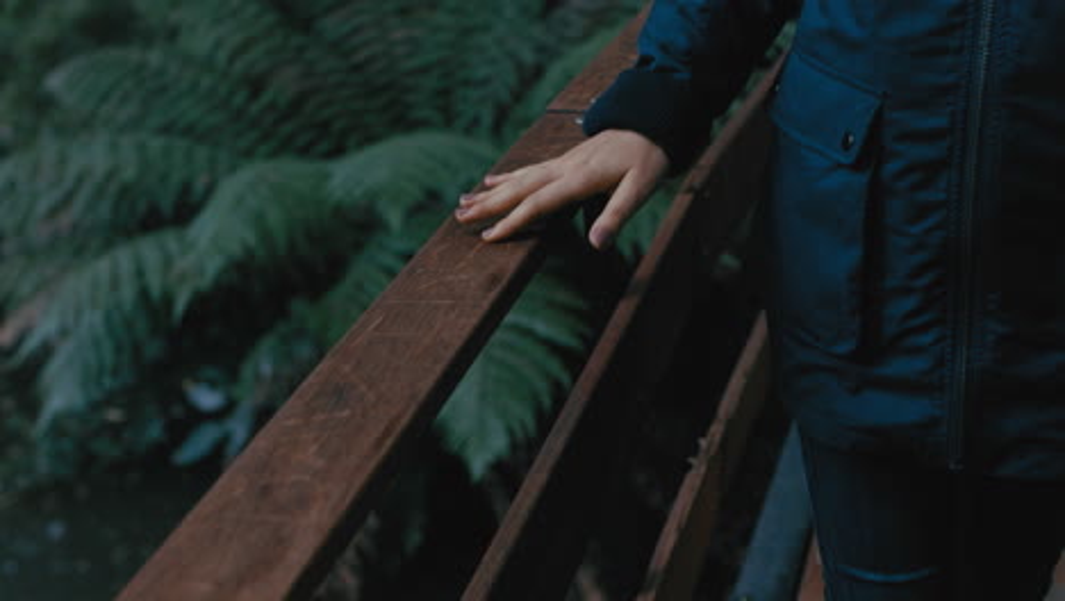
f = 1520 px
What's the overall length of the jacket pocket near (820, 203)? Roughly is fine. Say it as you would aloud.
twenty-one centimetres
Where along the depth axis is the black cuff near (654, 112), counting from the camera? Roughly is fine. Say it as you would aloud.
one hundred twenty centimetres
